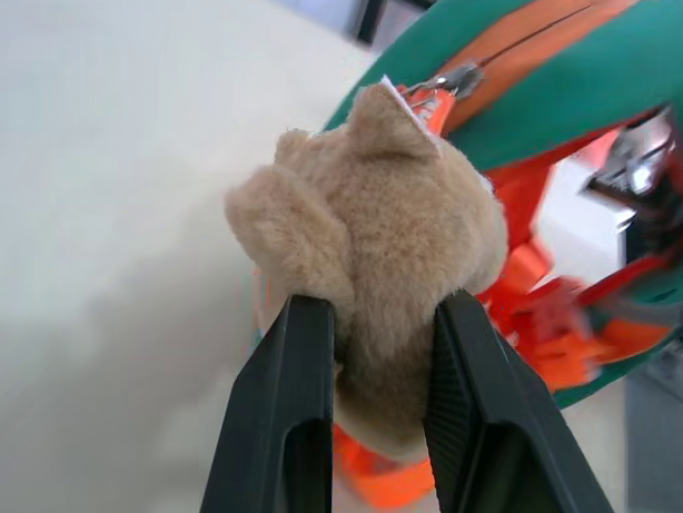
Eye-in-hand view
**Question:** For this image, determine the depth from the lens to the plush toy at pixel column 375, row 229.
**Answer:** 83 mm or so.

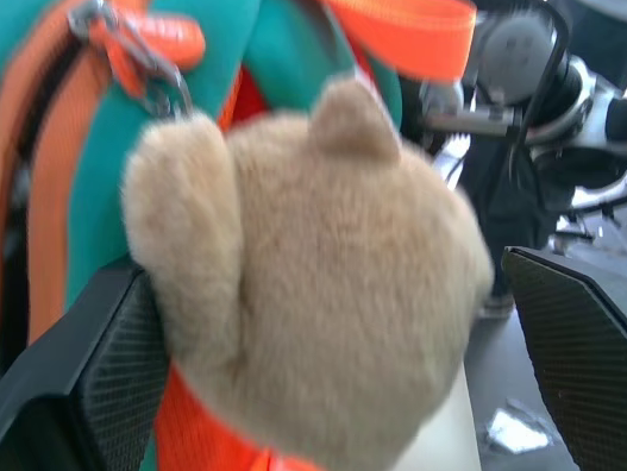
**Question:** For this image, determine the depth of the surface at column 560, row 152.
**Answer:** 346 mm or so.

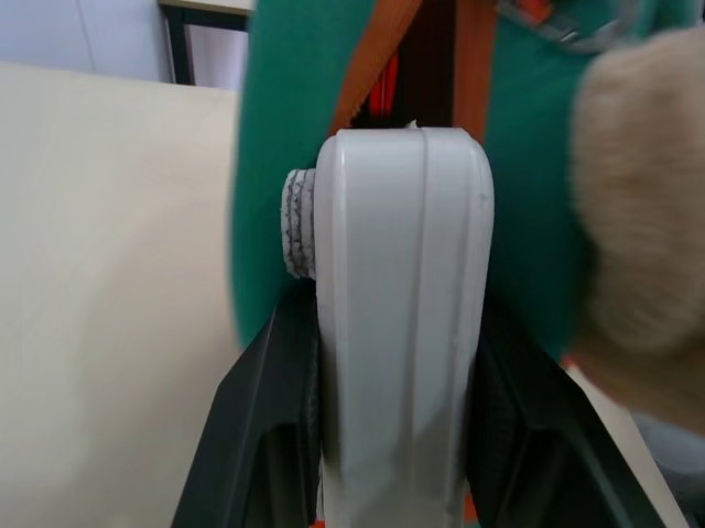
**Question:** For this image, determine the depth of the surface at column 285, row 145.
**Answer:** 80 mm or so.

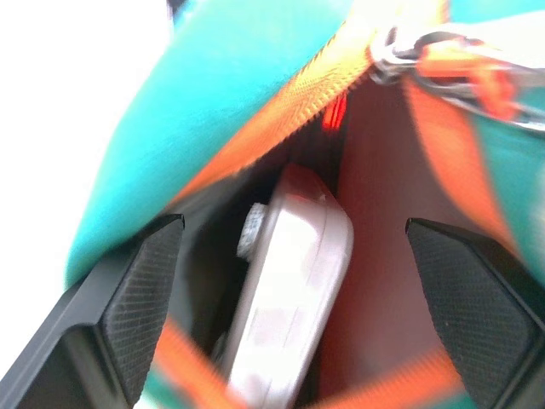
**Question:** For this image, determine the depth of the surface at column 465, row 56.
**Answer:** 61 mm or so.

